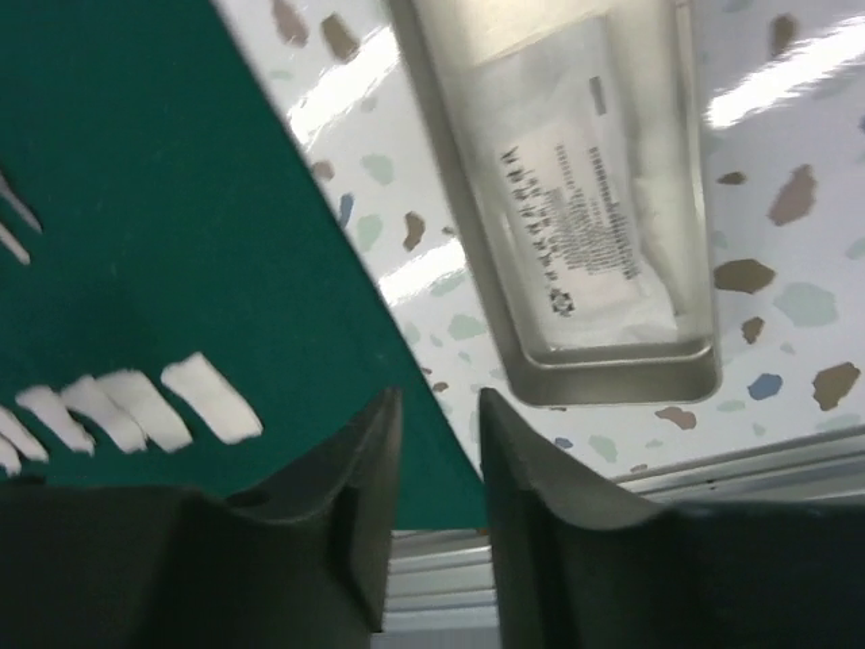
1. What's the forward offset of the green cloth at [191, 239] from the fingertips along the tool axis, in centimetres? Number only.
13.8
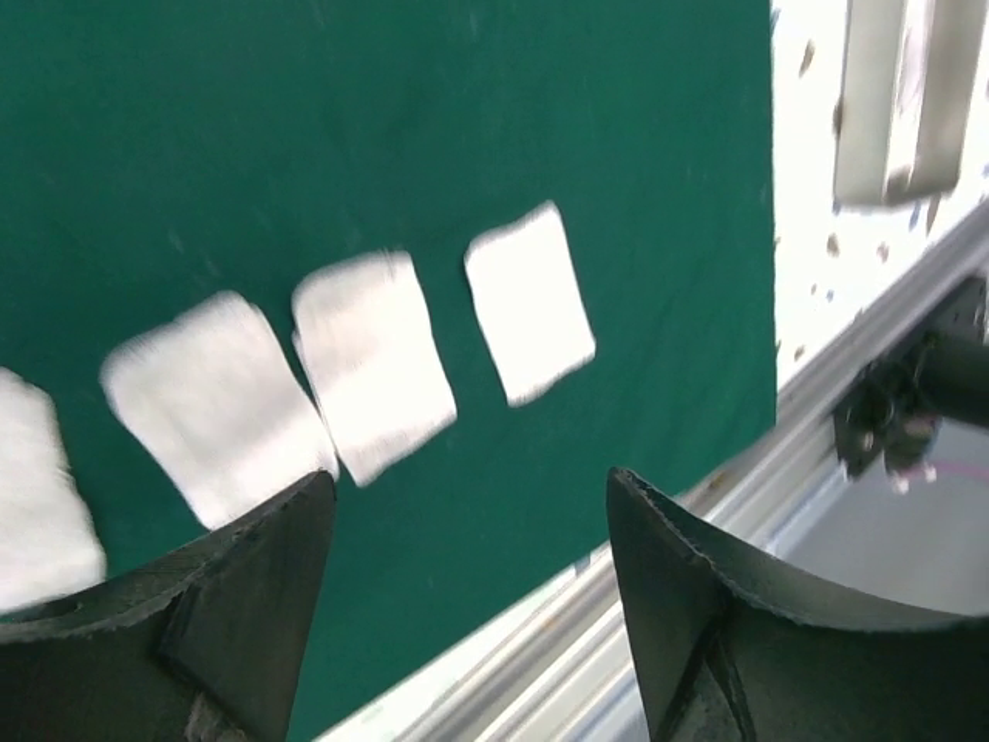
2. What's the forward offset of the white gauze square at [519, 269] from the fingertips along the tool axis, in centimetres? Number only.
11.1
